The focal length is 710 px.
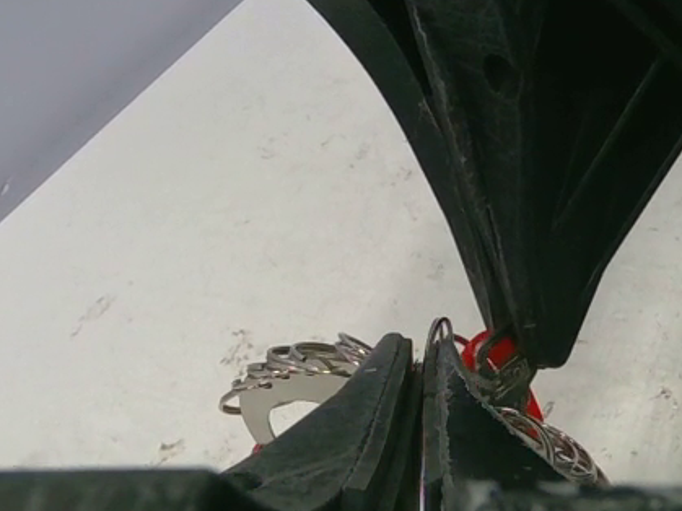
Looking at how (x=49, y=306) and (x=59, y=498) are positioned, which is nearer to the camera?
(x=59, y=498)

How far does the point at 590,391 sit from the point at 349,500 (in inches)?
11.08

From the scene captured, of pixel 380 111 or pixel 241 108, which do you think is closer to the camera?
pixel 380 111

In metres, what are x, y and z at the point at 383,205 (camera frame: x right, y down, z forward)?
(0.030, -0.033, 0.481)

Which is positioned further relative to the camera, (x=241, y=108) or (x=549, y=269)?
(x=241, y=108)

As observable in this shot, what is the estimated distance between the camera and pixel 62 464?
1.397 feet

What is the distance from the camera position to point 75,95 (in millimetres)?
768

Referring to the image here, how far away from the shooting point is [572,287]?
0.541 feet

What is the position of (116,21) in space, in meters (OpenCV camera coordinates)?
(-0.233, -0.246, 0.789)

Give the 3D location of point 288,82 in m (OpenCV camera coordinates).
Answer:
(-0.045, -0.160, 0.670)

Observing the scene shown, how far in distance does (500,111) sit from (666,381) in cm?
22.2

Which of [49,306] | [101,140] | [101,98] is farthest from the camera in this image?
[101,98]

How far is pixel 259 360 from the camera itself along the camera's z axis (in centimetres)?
42.2

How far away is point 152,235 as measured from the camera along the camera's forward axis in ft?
1.862

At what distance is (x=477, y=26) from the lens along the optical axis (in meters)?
0.126

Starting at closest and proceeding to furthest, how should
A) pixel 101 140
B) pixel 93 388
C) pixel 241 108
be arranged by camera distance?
pixel 93 388 < pixel 241 108 < pixel 101 140

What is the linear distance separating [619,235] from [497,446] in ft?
0.336

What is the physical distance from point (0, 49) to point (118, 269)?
0.956 ft

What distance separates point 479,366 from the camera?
0.167 m

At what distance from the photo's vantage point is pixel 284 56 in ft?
2.340

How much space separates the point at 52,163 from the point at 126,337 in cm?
31.5

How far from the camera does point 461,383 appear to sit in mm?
110

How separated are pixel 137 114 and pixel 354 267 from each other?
1.269 feet
